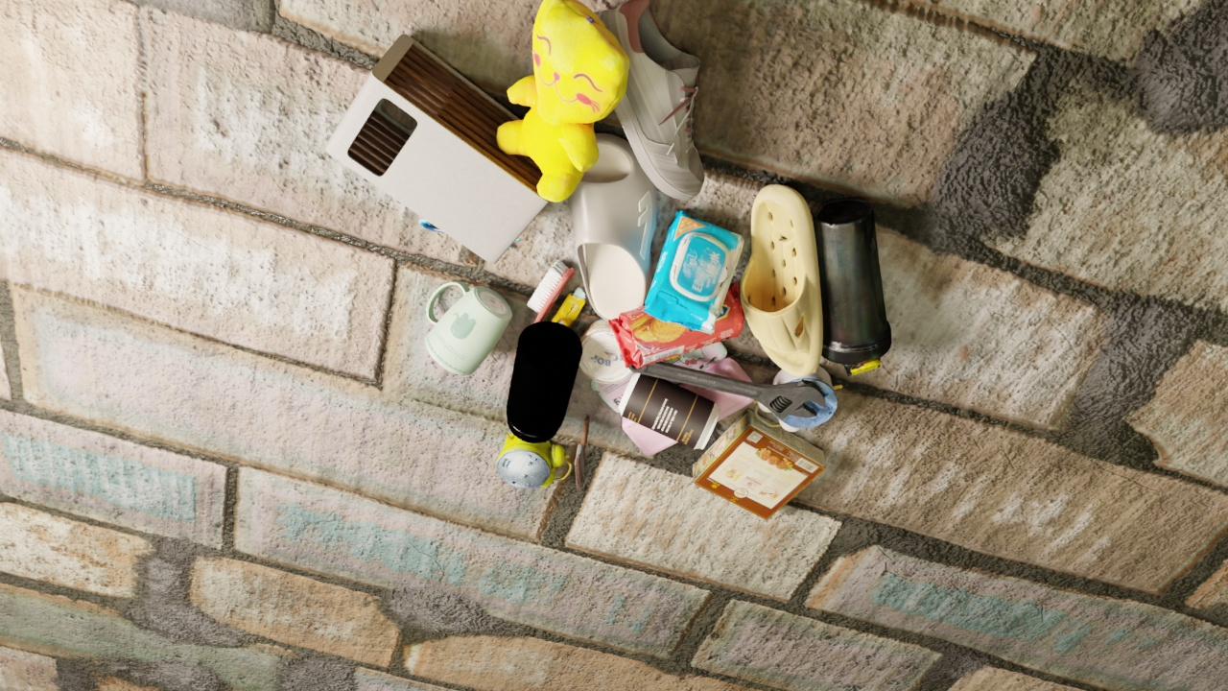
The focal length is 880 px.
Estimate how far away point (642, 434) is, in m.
1.234
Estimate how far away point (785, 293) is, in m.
1.051
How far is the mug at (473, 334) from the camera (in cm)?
119.0
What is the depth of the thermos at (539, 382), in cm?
122.7
